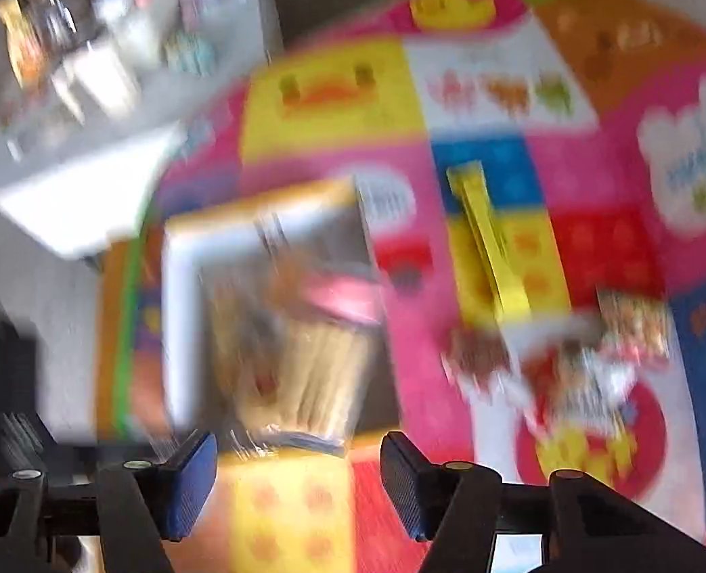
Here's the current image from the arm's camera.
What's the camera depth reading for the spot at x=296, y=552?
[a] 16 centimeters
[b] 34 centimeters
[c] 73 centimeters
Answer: b
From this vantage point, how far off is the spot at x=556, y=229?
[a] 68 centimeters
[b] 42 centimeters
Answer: b
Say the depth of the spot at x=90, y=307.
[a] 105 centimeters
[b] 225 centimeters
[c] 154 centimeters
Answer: a
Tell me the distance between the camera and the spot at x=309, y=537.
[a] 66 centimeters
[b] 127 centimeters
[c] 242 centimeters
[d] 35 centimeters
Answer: d
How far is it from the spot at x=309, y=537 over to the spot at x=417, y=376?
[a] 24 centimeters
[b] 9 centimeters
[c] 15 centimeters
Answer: c
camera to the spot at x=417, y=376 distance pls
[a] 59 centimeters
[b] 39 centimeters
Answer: b
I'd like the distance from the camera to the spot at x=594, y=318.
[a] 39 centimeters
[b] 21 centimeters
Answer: a
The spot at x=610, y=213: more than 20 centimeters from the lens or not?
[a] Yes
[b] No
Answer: a
